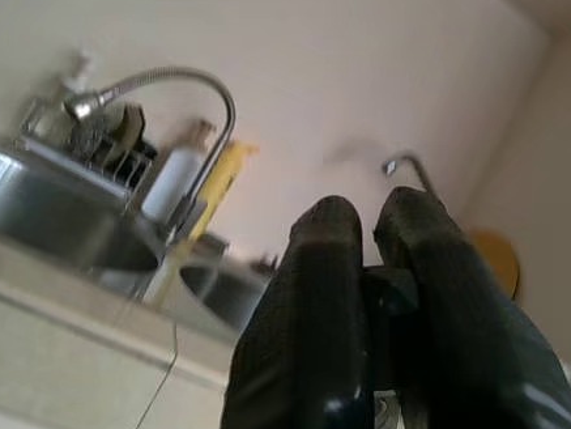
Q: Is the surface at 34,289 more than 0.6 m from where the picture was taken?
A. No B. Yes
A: A
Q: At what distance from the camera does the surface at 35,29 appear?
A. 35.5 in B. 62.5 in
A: A
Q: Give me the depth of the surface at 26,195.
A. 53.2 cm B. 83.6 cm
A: B
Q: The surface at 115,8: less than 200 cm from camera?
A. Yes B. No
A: A
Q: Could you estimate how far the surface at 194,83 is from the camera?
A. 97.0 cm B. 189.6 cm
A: A
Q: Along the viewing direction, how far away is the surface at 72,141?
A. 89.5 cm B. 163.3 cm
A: A
